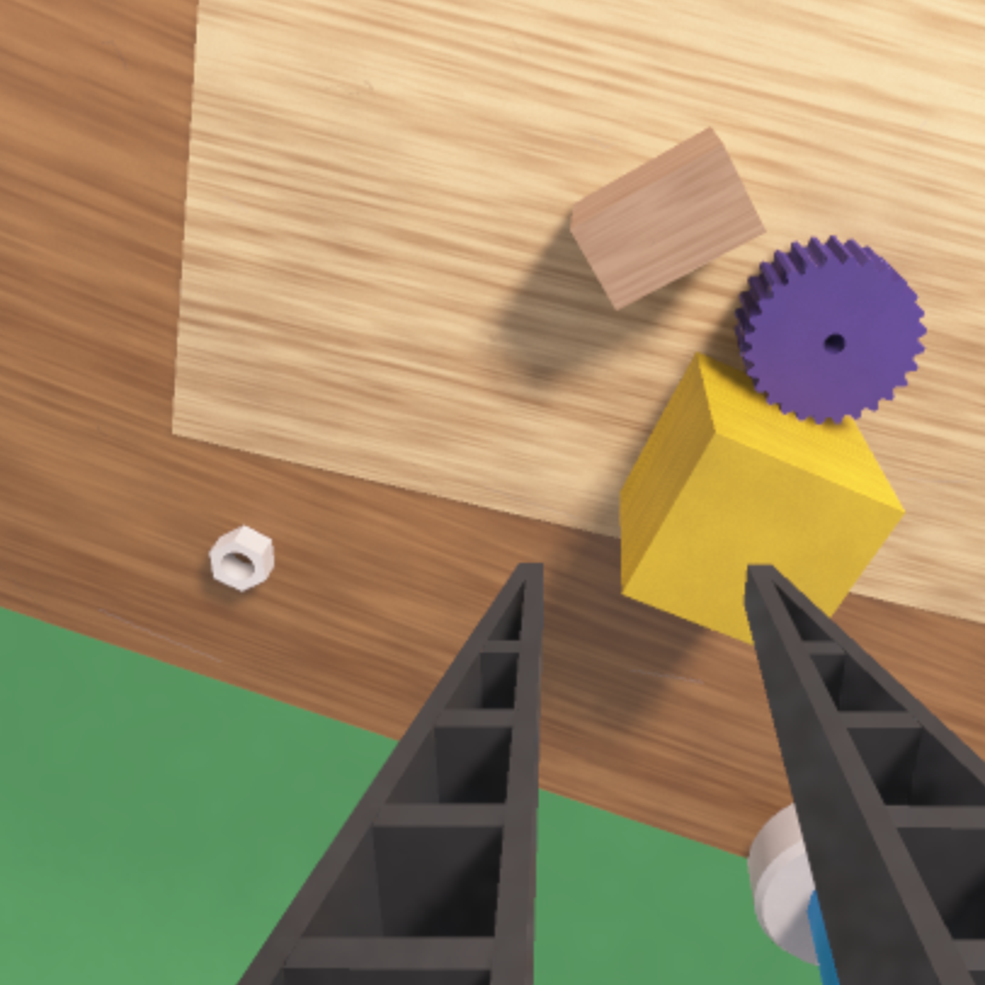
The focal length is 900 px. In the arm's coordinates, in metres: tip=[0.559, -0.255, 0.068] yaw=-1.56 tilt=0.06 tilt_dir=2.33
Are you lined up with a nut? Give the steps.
Nut: pixel (238, 568)
Where the gripper would land: (624, 243)
Offset right in the picture ≈ -0.138 m
Offset up in the picture ≈ -0.134 m
Picture right, in the arm's axes = (cos(yaw), sin(yaw)) = (cos(-1.56), sin(-1.56)) = (0.011, -1.000)
Picture up, in the arm's axes = (-sin(yaw), cos(yaw)) = (1.000, 0.011)
Move = offset right × picture right + offset up × picture up = -0.138 × (0.011, -1.000) + (-0.134) × (1.000, 0.011) = (-0.136, 0.137) m
Target = tip + move = (0.559, -0.255) + (-0.136, 0.137) = (0.423, -0.118) m
Distance to move = √((-0.136)² + 0.137²) = 0.193 m
Lined up (within 0.02 m)? 0.193 ≥ 0.02, so no
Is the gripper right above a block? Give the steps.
Block: pixel (665, 219)
Where the gripper would land: (624, 243)
Offset right in the picture ≈ 0.011 m
Offset up in the picture ≈ 0.007 m
Picture right, in the arm's axes = (cos(yaw), sin(yaw)) = (cos(-1.56), sin(-1.56)) = (0.011, -1.000)
Picture up, in the arm's axes = (-sin(yaw), cos(yaw)) = (1.000, 0.011)
Move = offset right × picture right + offset up × picture up = 0.011 × (0.011, -1.000) + 0.007 × (1.000, 0.011) = (0.007, -0.011) m
Target = tip + move = (0.559, -0.255) + (0.007, -0.011) = (0.566, -0.266) m
Distance to move = √(0.007² + (-0.011)²) = 0.013 m
Lined up (within 0.02 m)? 0.013 < 0.02, so yes
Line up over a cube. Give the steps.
Cube: pixel (748, 503)
Where the gripper would land: (624, 243)
Offset right in the picture ≈ 0.036 m
Offset up in the picture ≈ -0.065 m
Picture right, in the arm's axes = (cos(yaw), sin(yaw)) = (cos(-1.56), sin(-1.56)) = (0.011, -1.000)
Picture up, in the arm's axes = (-sin(yaw), cos(yaw)) = (1.000, 0.011)
Move = offset right × picture right + offset up × picture up = 0.036 × (0.011, -1.000) + (-0.065) × (1.000, 0.011) = (-0.065, -0.037) m
Target = tip + move = (0.559, -0.255) + (-0.065, -0.037) = (0.494, -0.292) m
Distance to move = √((-0.065)² + (-0.037)²) = 0.075 m
Lined up to begin with (within 0.02 m)? 0.075 ≥ 0.02, so no
